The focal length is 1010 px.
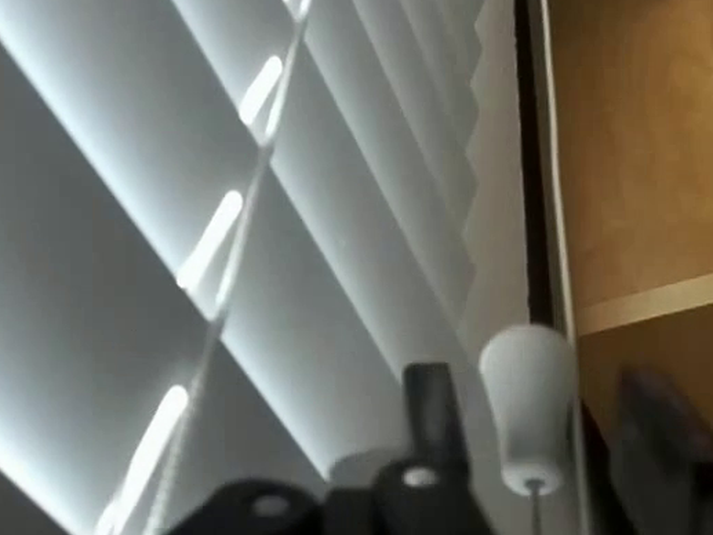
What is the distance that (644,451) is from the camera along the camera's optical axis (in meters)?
0.151

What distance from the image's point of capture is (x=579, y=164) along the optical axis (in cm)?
69.4

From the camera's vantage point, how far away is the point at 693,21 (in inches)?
29.23

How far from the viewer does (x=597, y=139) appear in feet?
2.309

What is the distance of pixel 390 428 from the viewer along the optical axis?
0.266 m

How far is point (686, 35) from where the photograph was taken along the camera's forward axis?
28.98 inches

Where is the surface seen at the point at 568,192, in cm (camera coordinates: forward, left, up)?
(68.0, -14.1, 5.0)

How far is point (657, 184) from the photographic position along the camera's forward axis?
25.63 inches

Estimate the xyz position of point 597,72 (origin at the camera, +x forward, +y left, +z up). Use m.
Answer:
(0.752, -0.176, 0.142)

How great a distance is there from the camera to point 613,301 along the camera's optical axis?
23.73 inches

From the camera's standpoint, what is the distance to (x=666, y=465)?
141 millimetres
